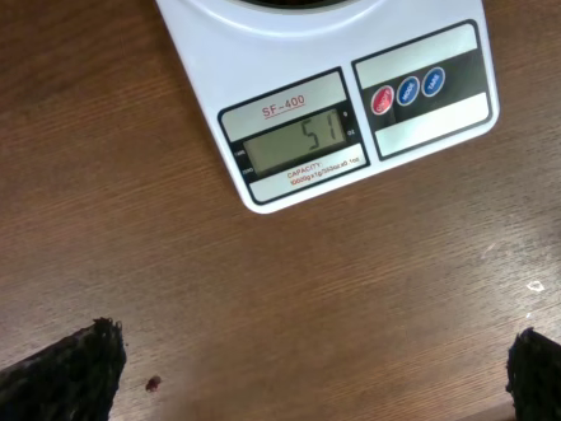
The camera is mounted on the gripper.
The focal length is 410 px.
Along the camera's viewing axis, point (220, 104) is 21 cm out.
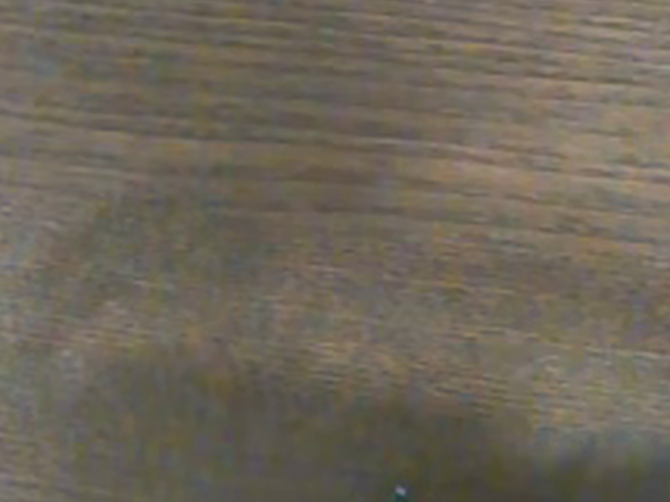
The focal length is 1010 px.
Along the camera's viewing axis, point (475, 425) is 20 cm out.
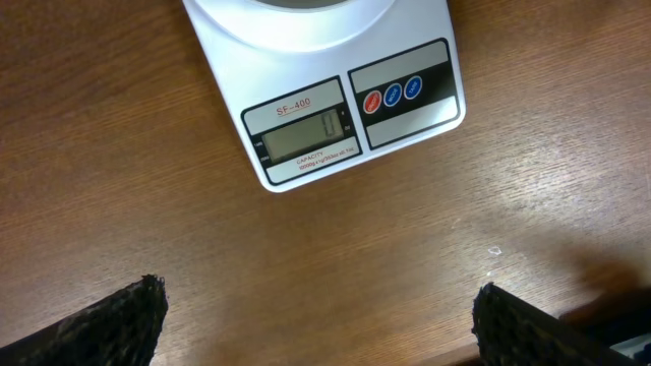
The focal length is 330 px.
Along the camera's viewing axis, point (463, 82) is 24 cm out.
